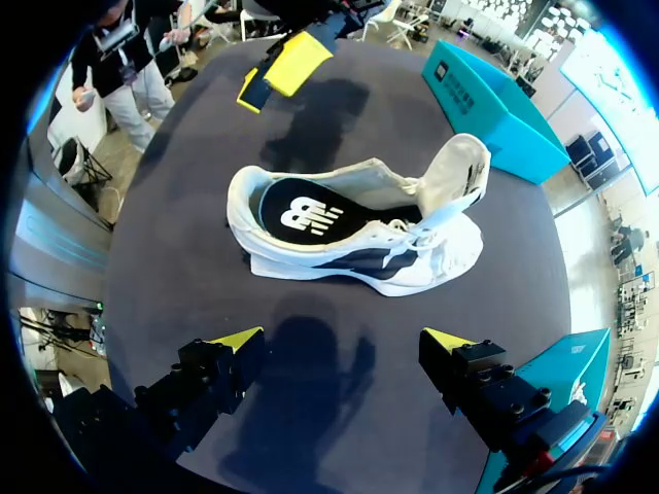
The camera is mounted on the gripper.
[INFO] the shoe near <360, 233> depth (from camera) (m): 0.150
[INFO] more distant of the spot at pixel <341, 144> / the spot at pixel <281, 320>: spot at pixel <341, 144>
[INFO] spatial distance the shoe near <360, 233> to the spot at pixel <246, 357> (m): 0.107
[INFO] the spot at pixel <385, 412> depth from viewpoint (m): 0.209
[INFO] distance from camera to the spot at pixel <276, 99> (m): 0.324
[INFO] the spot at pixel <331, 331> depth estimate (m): 0.230
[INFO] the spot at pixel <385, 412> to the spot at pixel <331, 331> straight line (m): 0.126
